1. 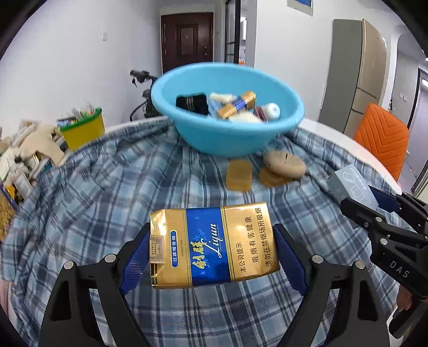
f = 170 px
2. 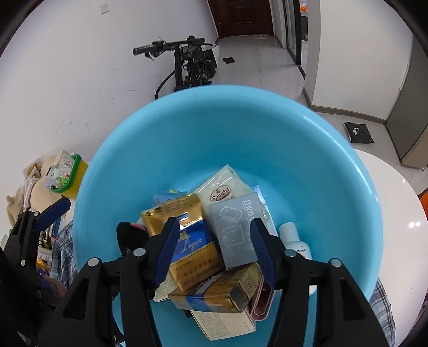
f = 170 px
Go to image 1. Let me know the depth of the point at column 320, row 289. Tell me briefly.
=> Around 4.7 cm.
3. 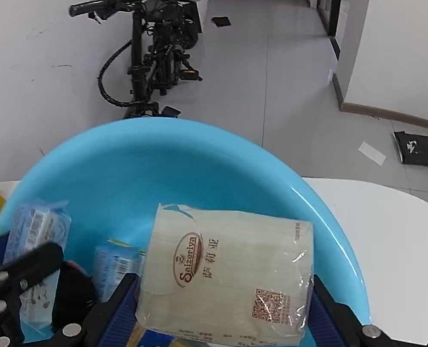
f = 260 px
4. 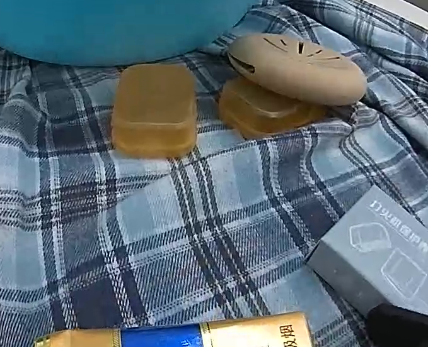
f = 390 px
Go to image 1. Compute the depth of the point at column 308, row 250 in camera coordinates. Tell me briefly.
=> 17.7 cm, roughly.
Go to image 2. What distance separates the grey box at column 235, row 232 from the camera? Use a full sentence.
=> The camera is 14.1 cm from the grey box at column 235, row 232.
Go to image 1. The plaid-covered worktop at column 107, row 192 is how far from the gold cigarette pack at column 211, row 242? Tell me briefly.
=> Just about 19.7 cm.
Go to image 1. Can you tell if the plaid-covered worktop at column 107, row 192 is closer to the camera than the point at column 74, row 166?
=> Yes
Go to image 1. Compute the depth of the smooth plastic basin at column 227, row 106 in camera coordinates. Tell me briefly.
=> Looks like 29.1 cm.
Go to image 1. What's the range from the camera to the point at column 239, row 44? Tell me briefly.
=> Approximately 178.2 cm.
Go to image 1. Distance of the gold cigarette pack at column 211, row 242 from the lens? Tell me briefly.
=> Somewhere near 10.3 cm.
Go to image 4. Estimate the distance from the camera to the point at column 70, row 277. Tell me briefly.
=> It's roughly 13.1 cm from the lens.
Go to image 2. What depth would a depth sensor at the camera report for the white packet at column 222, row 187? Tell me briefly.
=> Approximately 16.9 cm.
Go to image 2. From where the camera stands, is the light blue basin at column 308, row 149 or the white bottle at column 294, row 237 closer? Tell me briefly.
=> That would be the light blue basin.
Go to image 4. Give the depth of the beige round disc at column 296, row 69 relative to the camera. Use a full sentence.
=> The camera is 18.9 cm from the beige round disc at column 296, row 69.
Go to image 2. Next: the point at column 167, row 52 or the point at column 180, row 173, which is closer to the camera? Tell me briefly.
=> The nearer one is the point at column 180, row 173.
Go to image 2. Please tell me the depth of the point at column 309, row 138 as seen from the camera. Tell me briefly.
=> 10.3 cm, roughly.
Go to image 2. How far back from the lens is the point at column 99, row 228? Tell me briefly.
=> 16.0 cm from the camera.
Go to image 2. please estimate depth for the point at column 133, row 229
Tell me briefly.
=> Estimated at 16.4 cm.
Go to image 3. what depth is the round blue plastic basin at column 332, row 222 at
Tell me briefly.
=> It's 13.6 cm away.
